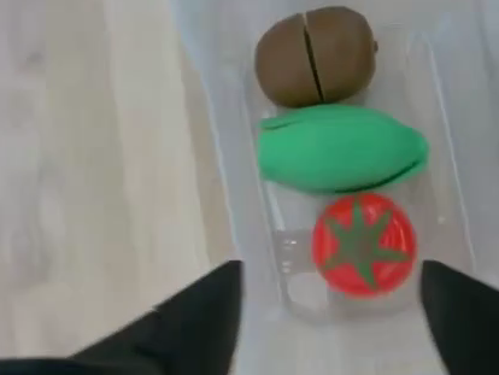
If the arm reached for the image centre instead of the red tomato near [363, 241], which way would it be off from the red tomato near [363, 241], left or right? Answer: left
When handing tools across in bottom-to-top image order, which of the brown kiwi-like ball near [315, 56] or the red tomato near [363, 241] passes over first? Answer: the red tomato
